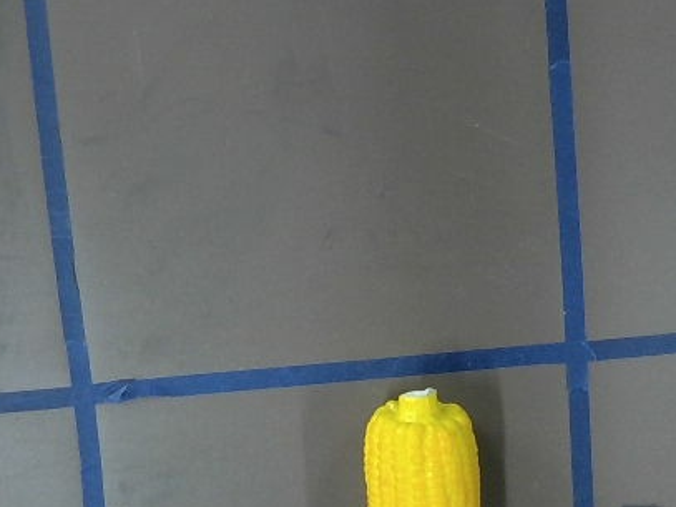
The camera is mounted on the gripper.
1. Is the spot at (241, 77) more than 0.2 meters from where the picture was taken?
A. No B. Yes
B
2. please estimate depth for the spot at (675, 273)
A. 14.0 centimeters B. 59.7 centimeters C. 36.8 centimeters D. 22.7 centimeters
C
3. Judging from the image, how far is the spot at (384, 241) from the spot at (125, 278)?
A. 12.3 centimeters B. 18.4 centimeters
A
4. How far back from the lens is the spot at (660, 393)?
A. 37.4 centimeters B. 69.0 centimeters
A
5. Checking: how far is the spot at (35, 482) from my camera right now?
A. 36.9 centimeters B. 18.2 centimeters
A
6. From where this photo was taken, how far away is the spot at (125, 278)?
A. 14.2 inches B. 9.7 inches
A
